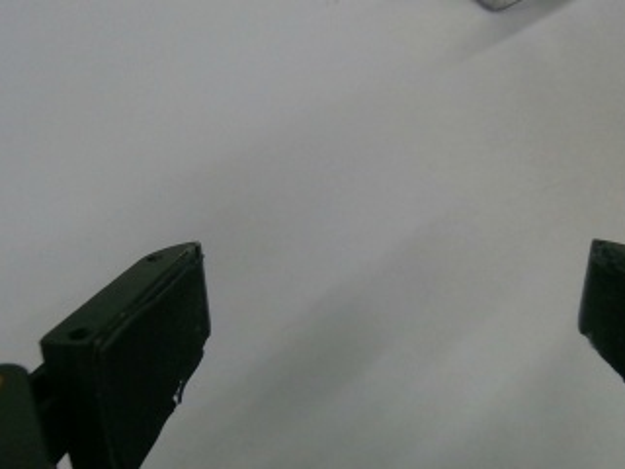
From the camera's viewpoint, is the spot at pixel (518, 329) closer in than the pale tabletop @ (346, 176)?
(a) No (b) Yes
b
